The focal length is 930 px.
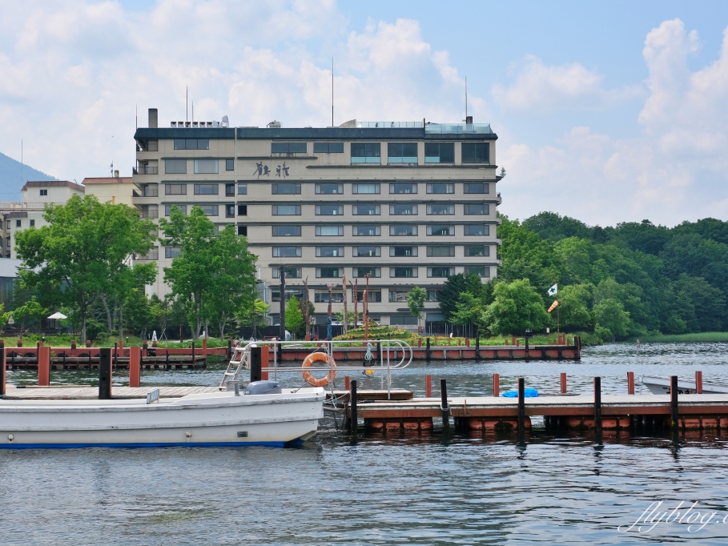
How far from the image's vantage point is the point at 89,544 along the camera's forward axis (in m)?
19.7

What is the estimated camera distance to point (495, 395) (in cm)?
3795

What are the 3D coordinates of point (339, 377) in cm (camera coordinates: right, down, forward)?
(-183, 770, 6842)

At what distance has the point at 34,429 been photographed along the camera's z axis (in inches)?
1186

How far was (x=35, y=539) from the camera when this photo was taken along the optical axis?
20125 mm

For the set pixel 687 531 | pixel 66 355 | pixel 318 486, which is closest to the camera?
pixel 687 531

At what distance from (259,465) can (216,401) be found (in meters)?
3.10

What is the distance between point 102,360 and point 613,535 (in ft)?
61.4

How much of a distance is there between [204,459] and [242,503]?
5.85 meters

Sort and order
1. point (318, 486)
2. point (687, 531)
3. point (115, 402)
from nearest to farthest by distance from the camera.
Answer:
1. point (687, 531)
2. point (318, 486)
3. point (115, 402)

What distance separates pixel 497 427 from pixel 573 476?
8.50 m

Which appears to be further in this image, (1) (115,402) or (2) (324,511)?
(1) (115,402)

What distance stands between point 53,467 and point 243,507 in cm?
814

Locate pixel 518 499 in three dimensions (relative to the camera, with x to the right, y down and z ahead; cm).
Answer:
(392, 577, 2366)

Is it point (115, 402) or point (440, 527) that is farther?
point (115, 402)

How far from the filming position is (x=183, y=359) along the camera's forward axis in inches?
3053

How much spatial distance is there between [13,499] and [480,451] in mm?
14650

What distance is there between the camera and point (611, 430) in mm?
34719

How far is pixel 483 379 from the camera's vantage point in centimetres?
6352

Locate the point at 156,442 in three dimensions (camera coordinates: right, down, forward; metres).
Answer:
(-6.80, 5.56, 30.40)

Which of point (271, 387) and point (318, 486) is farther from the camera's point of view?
point (271, 387)

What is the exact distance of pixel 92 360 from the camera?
2949 inches

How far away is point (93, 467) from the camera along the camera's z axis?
27.8 m
